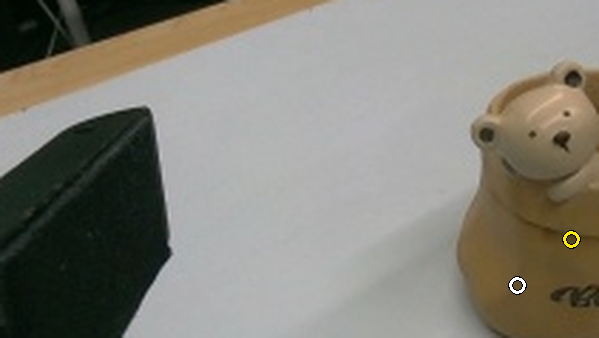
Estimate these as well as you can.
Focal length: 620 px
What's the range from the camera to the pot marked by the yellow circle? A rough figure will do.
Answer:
about 7 inches
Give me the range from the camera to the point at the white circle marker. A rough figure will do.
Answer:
about 8 inches
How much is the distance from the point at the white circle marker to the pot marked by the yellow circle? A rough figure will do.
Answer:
about 1 inch
